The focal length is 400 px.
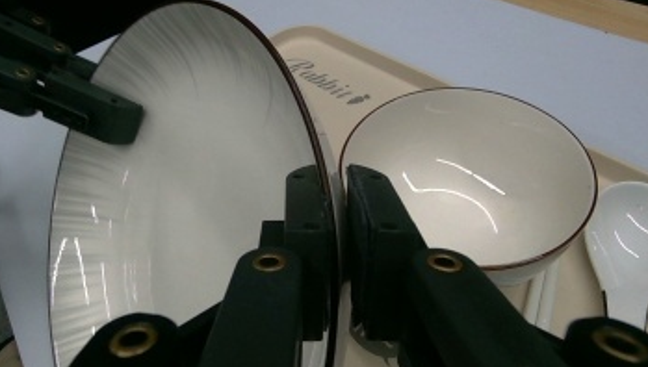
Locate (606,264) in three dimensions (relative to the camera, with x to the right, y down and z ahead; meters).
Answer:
(0.143, 0.041, 0.214)

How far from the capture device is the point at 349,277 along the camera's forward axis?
0.09 metres

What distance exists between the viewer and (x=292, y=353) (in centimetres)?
5.1

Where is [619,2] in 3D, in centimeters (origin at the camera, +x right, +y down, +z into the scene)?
(29.1, -17.9, 41.8)

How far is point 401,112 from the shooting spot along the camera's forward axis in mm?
232

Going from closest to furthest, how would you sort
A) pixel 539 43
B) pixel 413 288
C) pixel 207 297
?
pixel 413 288
pixel 207 297
pixel 539 43

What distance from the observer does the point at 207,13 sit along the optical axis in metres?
0.14

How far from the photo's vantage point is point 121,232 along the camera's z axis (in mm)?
198

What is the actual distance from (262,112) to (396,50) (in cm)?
25.7

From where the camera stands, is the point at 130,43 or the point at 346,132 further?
the point at 346,132

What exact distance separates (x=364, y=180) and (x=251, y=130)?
74 millimetres

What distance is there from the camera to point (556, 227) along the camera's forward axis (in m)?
0.20

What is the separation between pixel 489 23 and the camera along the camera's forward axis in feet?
1.27

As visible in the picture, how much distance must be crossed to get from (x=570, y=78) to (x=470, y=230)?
178 mm

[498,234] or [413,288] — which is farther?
[498,234]

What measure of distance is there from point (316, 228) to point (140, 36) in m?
0.14

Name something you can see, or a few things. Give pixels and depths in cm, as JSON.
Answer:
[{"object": "white spoon", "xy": [639, 241], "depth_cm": 21.7}, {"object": "plate", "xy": [175, 158], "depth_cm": 18.7}, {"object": "white bowl", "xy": [470, 175], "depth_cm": 24.2}]

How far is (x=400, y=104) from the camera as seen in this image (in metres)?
0.23
